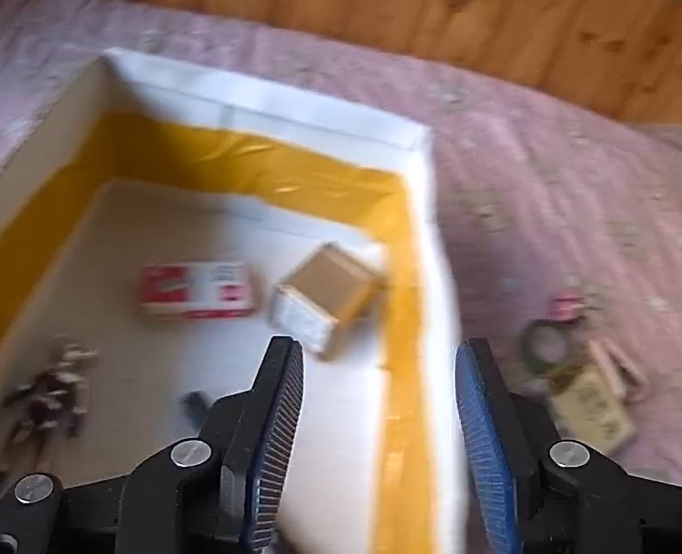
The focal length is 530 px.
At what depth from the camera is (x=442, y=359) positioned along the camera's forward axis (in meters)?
0.230

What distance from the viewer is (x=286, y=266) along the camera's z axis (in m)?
0.385

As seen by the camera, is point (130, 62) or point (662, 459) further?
point (662, 459)

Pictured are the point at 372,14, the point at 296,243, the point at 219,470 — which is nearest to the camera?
the point at 219,470

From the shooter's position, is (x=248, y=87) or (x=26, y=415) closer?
(x=26, y=415)

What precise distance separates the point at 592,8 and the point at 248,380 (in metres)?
0.596

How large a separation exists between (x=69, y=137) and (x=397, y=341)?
23.2 centimetres

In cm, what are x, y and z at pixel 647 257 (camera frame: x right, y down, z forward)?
(32.3, -1.3, 49.9)

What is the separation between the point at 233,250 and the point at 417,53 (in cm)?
40.6

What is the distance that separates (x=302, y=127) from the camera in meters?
0.334

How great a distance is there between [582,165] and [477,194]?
0.186m

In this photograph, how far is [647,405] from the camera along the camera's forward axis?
0.376 meters

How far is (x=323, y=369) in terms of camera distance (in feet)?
1.112

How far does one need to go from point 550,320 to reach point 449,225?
0.120m

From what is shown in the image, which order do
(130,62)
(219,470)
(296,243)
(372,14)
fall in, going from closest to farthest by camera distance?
(219,470), (130,62), (296,243), (372,14)

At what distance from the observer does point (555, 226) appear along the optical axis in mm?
490

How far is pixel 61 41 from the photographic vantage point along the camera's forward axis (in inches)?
19.41

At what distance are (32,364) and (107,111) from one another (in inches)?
6.90

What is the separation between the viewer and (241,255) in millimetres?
380

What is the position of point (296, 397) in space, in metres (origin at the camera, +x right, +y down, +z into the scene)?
(-0.010, 0.026, 0.112)

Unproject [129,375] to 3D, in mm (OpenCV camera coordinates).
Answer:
(-128, 62, 302)

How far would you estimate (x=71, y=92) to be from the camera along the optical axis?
27.2 cm

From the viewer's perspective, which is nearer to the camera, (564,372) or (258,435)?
(258,435)
